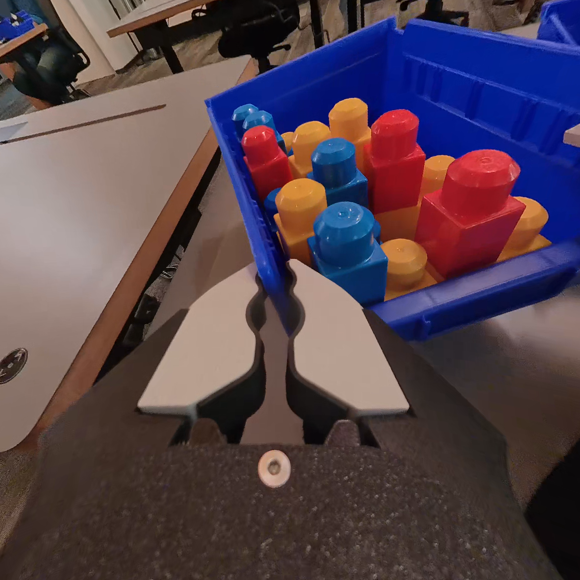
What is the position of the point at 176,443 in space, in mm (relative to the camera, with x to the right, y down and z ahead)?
(-25, 33, 58)

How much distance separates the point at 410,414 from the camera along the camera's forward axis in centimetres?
6.5

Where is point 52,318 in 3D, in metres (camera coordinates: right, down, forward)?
(-0.256, 0.029, 0.278)

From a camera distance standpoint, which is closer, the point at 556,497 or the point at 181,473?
the point at 181,473

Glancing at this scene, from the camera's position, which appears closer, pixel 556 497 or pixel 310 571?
pixel 310 571

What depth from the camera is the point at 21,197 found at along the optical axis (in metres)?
0.464

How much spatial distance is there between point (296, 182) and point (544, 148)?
6.63 inches

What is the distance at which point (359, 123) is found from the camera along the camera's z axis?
194 millimetres

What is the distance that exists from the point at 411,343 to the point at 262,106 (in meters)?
0.279

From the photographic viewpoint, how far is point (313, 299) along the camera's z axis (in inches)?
3.93

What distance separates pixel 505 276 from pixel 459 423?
3.97 inches

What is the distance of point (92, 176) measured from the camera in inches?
17.28

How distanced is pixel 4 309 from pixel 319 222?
0.401 metres

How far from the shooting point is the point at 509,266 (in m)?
0.135

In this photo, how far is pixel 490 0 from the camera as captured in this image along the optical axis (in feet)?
6.973

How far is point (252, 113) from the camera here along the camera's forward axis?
9.00 inches

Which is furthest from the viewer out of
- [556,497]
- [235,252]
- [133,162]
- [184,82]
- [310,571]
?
[184,82]

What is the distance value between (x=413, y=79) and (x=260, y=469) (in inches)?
13.41

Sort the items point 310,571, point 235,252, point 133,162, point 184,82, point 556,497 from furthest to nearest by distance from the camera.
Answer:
point 184,82 → point 133,162 → point 235,252 → point 556,497 → point 310,571

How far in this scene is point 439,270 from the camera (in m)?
0.159

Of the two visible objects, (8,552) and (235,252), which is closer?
(8,552)

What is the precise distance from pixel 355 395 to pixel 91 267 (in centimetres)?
35.2

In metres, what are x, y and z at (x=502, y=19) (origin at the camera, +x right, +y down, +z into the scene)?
(1.496, -1.922, 1.918)
